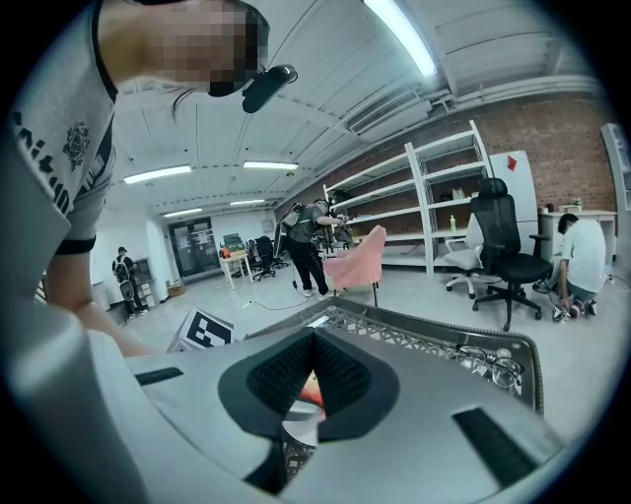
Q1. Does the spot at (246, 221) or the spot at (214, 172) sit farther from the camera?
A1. The spot at (246, 221), it's more distant.

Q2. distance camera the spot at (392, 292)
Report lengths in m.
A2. Its depth is about 1.60 m.

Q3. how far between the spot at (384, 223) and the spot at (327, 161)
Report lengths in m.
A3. Estimated: 2.14 m.

